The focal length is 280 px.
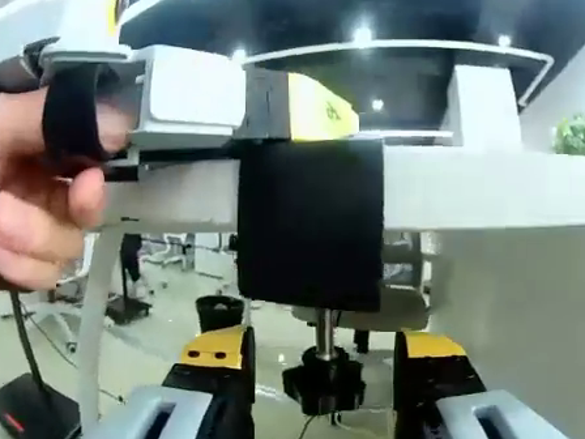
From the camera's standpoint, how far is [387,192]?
77 mm

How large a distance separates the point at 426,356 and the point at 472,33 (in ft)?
11.202

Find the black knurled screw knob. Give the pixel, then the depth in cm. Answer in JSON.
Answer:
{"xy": [323, 380], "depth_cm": 10.0}

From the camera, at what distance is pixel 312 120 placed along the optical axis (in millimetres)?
97

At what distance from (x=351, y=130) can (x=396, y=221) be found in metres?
0.058

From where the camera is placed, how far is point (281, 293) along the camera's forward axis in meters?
0.086

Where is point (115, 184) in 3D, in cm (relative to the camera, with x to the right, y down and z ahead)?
(-9.6, -1.6, 12.6)

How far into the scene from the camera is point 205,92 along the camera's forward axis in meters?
0.071

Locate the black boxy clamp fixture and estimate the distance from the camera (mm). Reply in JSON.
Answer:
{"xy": [311, 222], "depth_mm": 82}

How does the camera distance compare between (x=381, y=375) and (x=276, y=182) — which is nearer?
(x=276, y=182)

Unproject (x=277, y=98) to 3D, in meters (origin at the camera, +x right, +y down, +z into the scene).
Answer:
(-0.006, -0.041, 0.089)

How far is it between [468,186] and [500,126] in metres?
3.093

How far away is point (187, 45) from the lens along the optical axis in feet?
9.805

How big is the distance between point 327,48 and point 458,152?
3.498 metres

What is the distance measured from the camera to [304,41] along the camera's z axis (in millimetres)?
2830

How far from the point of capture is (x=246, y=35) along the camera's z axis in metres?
2.822

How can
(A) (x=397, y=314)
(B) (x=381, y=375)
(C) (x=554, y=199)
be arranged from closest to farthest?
(C) (x=554, y=199) → (A) (x=397, y=314) → (B) (x=381, y=375)

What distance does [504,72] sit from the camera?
2.078 metres

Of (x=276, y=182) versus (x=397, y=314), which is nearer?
(x=276, y=182)
